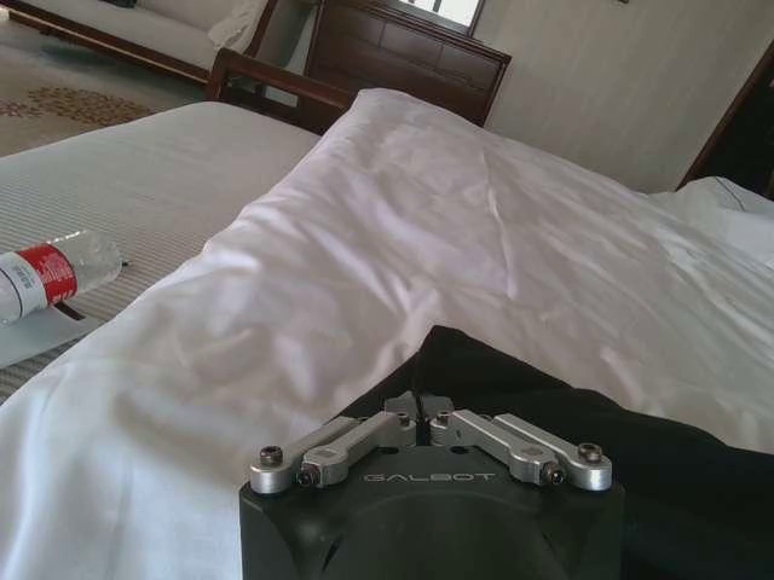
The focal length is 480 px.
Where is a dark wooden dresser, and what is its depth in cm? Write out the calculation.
Position in the image: (369, 45)
Edge pixels: (315, 32), (500, 81)
Span in the image = sqrt((500 - 315)^2 + (81 - 32)^2) = 191 px
Real span: about 113.6 cm
Depth = focal length * real span / span in the image = 480 * 113.6 / 191 = 285.5 cm
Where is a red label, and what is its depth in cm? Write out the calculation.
Position in the image: (50, 262)
Edge pixels: (37, 247), (67, 297)
Span in the image = sqrt((67 - 37)^2 + (297 - 247)^2) = 58 px
Real span: about 5.8 cm
Depth = focal length * real span / span in the image = 480 * 5.8 / 58 = 48.0 cm
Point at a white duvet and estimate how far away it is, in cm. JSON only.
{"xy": [417, 220], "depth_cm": 59.2}
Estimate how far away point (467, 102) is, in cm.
291.6
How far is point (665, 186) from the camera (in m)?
3.493
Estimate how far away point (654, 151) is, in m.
3.384
